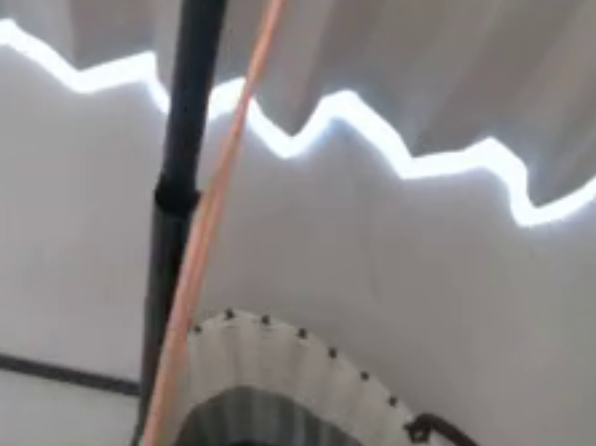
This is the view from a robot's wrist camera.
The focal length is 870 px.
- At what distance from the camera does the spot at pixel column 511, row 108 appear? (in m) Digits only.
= 1.35
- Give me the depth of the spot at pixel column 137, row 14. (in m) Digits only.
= 1.27
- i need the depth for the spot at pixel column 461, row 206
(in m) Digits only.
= 1.43
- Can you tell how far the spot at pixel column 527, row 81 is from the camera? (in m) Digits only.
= 1.28
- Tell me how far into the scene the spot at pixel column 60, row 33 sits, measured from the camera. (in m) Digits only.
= 1.30
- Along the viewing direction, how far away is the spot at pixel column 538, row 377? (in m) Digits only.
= 1.33
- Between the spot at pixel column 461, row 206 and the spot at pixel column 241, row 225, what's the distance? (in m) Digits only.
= 0.36
